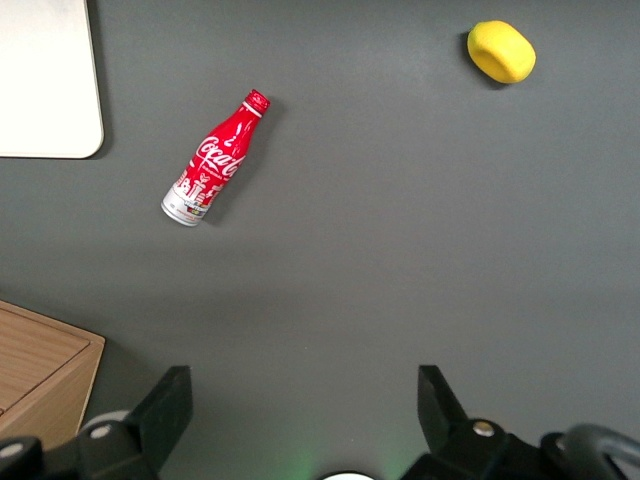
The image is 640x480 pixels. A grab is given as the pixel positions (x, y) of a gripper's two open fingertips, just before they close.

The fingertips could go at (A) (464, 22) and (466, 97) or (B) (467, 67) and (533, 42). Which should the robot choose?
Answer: B

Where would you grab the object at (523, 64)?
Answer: [[495, 16], [500, 91]]

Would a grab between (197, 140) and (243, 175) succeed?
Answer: Yes

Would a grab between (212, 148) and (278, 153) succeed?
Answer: No

